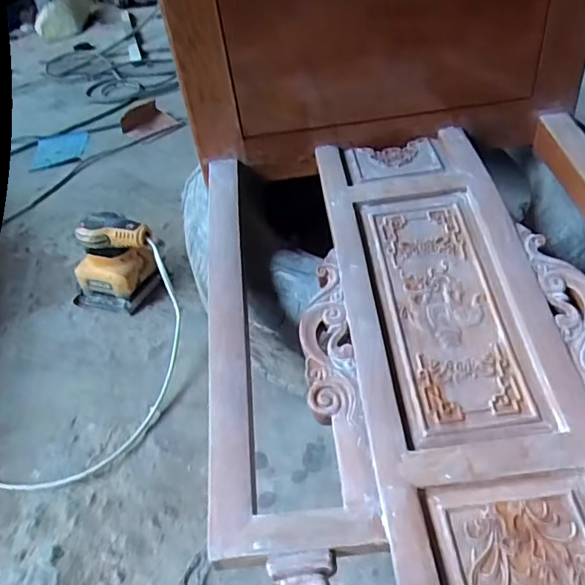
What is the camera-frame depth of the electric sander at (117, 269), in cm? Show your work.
Edges: (115, 213), (115, 312)
Physical size across the line of sight ≈ 14.5 cm
Size in pixels = 312 - 213 = 99 px
Focal length ≈ 550 px
Depth = focal length * physical size / size in pixels = 550 * 14.5 / 99 = 80.6 cm
